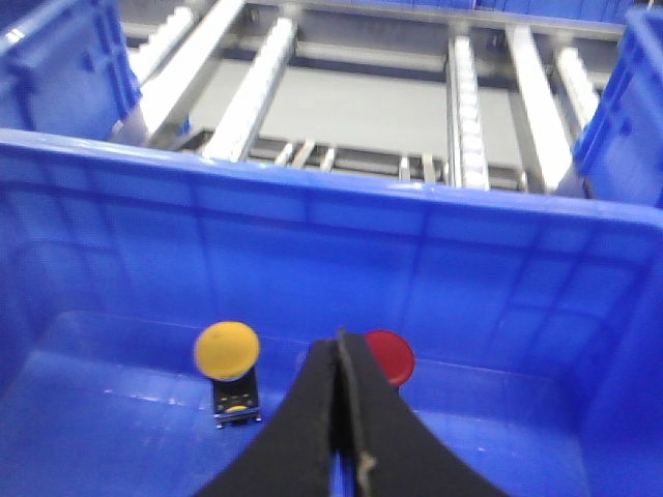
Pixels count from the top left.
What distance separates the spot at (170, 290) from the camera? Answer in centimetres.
36.4 centimetres
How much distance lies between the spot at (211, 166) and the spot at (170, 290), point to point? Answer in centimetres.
12.1 centimetres
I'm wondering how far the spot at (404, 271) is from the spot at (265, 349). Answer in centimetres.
13.0 centimetres
